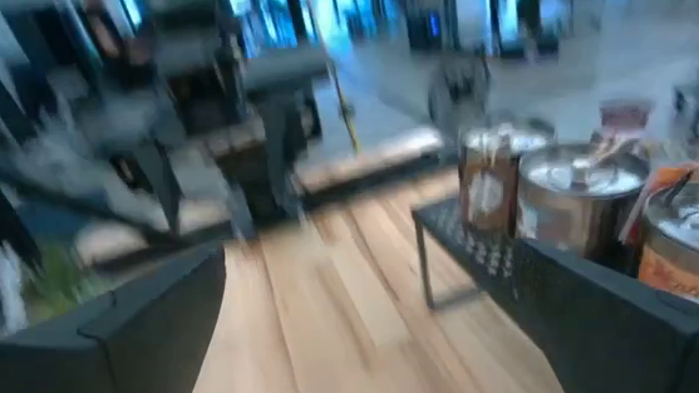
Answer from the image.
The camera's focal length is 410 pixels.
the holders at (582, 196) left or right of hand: Right
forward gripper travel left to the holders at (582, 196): 0.128 meters
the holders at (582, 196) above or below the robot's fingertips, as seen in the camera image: Above
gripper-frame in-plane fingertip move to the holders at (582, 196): 0.137 meters right, then 0.035 meters down
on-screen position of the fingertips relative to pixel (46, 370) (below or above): Above
